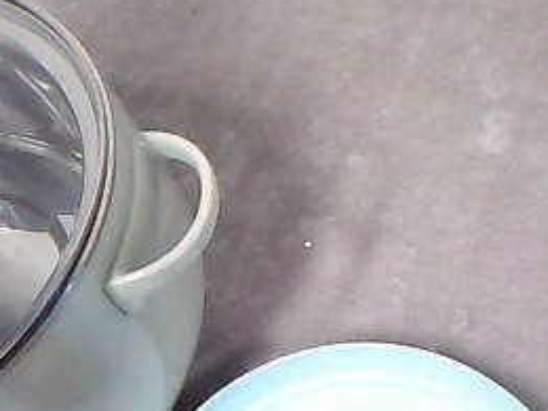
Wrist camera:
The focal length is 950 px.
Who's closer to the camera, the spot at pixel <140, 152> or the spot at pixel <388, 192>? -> the spot at pixel <140, 152>
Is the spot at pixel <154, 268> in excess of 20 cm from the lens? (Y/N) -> Y
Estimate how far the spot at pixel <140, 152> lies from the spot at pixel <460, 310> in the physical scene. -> 17.4 cm
